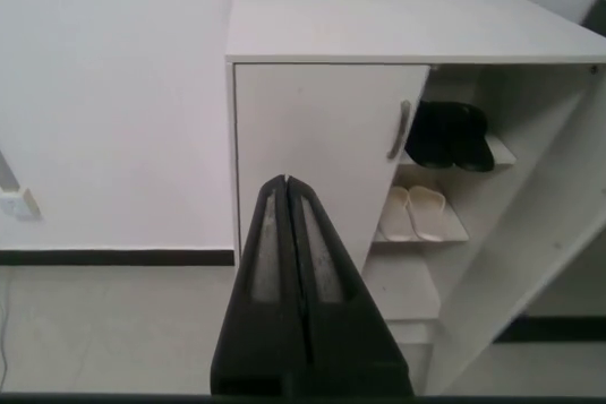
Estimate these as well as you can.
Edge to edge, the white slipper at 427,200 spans 8 centimetres.
